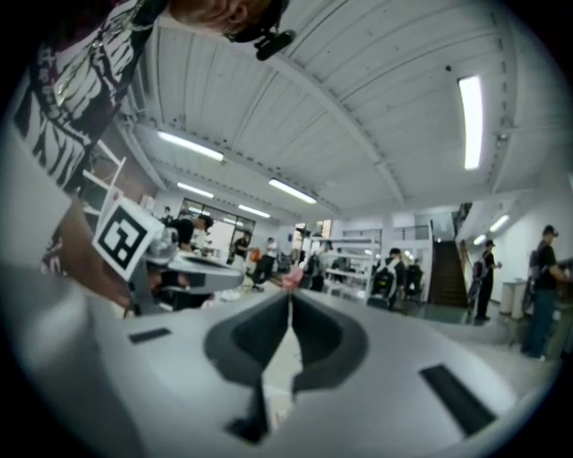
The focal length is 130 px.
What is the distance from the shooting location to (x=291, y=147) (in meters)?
2.081

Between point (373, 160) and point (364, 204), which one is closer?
point (373, 160)

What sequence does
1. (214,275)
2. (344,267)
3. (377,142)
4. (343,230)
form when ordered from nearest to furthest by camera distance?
(214,275) < (377,142) < (344,267) < (343,230)

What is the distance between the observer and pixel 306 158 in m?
2.298

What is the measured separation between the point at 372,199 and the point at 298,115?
278.0cm

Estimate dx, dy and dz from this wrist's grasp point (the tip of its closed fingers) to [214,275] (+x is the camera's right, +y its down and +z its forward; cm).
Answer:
(-8.9, 1.1, 4.2)

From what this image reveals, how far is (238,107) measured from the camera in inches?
56.79

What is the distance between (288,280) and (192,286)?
12.553 feet

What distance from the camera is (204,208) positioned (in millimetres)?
4826

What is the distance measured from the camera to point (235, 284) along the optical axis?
16.6 cm

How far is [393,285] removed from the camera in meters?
1.380

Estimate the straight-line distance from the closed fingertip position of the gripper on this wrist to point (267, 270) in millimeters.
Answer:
3560

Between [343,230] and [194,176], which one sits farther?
[343,230]

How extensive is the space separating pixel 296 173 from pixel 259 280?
283.1cm

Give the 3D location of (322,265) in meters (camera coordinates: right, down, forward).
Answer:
(0.590, 0.750, 2.397)

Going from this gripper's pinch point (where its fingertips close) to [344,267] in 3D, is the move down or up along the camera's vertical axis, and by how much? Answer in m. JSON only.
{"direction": "down", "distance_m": 1.050}

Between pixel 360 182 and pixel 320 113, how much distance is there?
1728 millimetres

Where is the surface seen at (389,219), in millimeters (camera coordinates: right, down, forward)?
(2436, -133, 2867)

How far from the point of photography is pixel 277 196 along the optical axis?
13.739 feet

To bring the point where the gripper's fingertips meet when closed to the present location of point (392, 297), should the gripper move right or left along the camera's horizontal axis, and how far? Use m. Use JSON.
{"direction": "right", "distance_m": 1.361}

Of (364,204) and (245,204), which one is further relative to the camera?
(245,204)

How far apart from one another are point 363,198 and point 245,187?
339.7 centimetres

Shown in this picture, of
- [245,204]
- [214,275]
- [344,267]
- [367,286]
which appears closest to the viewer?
[214,275]

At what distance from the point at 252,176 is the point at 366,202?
10.347ft

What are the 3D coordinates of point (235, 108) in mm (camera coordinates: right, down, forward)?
(-790, -1644, 1454)

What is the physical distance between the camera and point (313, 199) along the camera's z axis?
10.081ft

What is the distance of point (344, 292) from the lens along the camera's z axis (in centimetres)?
273.5
